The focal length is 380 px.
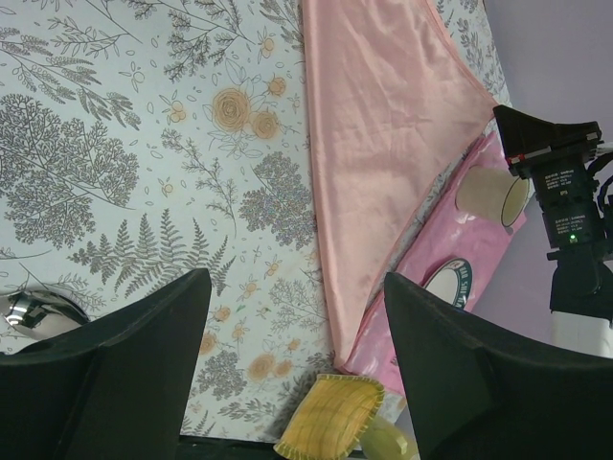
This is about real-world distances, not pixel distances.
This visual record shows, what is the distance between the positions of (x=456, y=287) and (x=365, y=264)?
301 mm

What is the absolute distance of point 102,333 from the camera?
8.3 centimetres

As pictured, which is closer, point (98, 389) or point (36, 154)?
point (98, 389)

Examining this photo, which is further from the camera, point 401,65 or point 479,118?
point 479,118

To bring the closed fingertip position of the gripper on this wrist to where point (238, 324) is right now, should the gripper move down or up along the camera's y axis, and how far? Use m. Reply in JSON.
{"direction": "down", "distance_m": 0.090}

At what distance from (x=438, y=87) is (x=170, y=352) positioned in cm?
53.3

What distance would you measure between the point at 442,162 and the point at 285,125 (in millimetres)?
313

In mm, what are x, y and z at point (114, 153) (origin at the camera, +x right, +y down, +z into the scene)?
(-150, -65, 303)

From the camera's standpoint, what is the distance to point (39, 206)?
282mm

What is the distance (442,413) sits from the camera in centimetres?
8.9

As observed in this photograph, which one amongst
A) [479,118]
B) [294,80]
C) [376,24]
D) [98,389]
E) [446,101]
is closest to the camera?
[98,389]

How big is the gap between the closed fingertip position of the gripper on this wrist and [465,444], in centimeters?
8.5

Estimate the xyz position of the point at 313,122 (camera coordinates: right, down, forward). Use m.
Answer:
(0.016, -0.122, 0.411)

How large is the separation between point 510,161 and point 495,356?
1.585 ft

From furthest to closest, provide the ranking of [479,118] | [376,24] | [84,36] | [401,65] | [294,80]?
1. [479,118]
2. [401,65]
3. [376,24]
4. [294,80]
5. [84,36]

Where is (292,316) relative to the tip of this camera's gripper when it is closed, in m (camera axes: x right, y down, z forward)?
(-0.007, 0.093, 0.352)

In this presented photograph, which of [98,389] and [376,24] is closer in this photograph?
[98,389]

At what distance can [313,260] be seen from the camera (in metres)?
0.488

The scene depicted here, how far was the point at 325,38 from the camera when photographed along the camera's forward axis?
1.266 feet

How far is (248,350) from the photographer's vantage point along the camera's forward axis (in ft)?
1.546

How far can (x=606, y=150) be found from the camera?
43.8 cm

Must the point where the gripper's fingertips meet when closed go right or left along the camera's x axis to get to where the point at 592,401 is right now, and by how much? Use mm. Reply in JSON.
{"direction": "right", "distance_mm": 39}

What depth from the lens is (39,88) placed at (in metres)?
0.259

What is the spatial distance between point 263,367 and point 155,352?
16.96 inches

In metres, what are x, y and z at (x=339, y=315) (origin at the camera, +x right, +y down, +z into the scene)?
(0.059, 0.119, 0.546)

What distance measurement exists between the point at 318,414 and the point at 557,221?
437 mm

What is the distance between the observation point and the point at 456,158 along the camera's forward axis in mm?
617
